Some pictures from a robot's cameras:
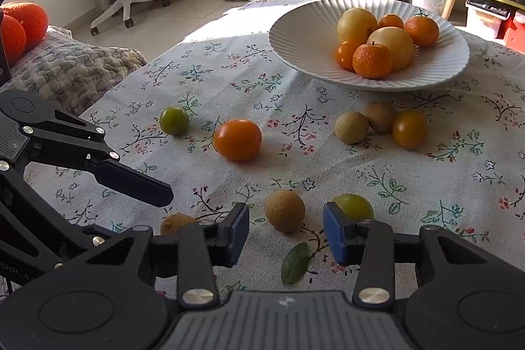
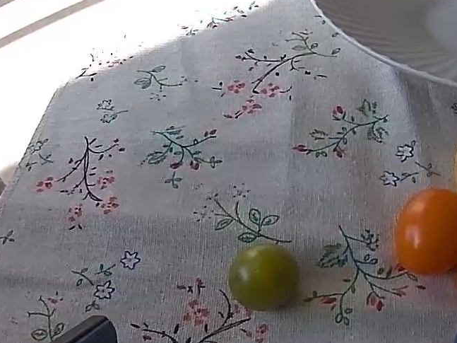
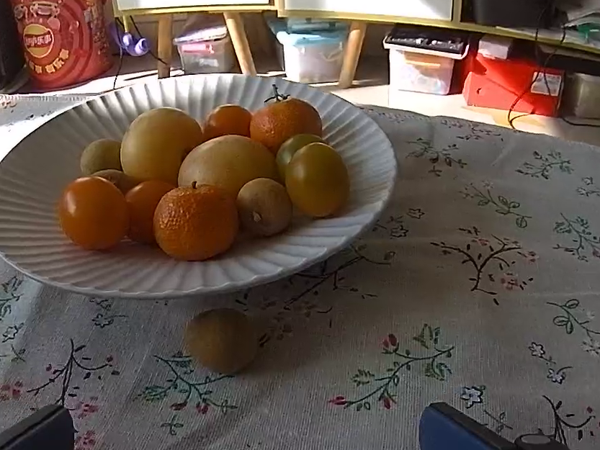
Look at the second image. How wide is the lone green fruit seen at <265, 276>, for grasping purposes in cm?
Best guess: 2.7 centimeters.
